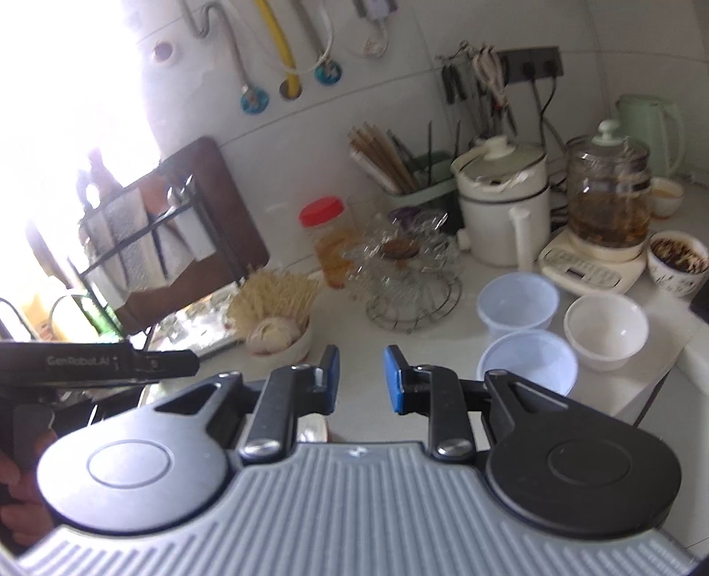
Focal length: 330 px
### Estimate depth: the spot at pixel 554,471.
~4.3 cm

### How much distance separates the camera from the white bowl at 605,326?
~35.9 cm

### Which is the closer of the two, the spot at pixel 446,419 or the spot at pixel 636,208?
the spot at pixel 446,419

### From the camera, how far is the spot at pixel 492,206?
~50.0 cm

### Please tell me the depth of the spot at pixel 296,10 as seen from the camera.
~48.9 cm

